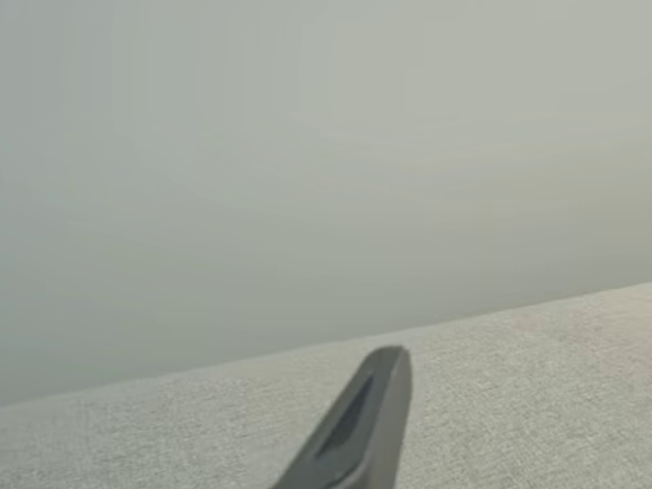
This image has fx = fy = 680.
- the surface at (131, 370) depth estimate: 61.8 centimeters
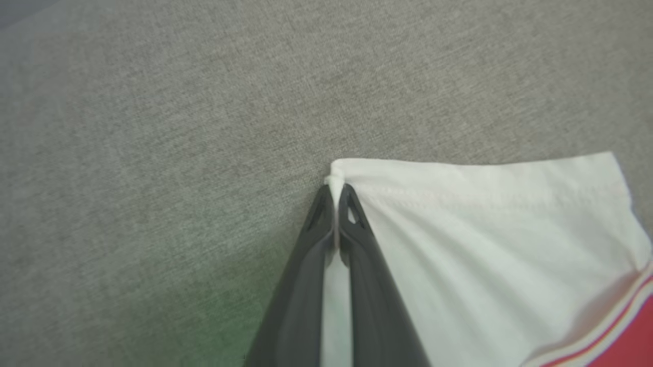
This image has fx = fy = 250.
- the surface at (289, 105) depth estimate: 9.9 centimeters
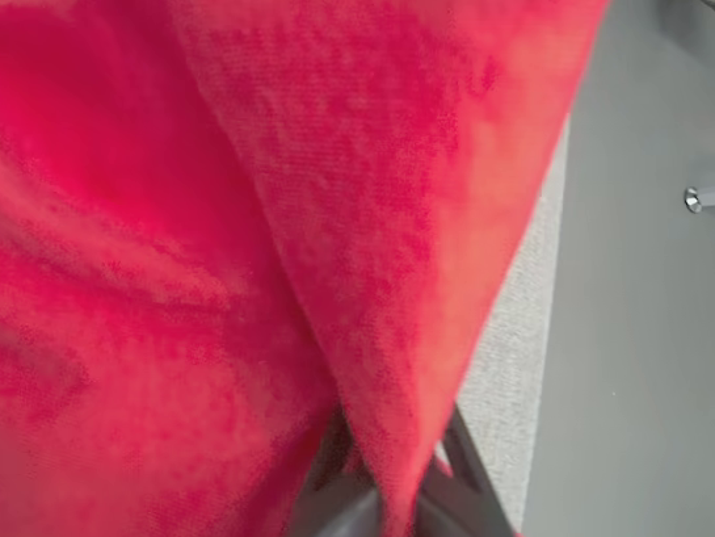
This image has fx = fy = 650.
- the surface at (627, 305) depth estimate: 92.5 centimeters
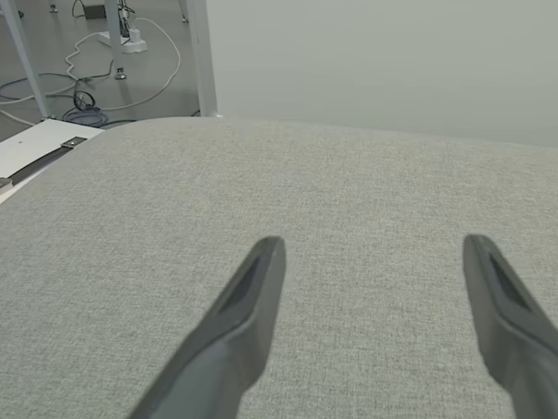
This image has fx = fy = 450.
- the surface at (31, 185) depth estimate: 43.0 centimeters
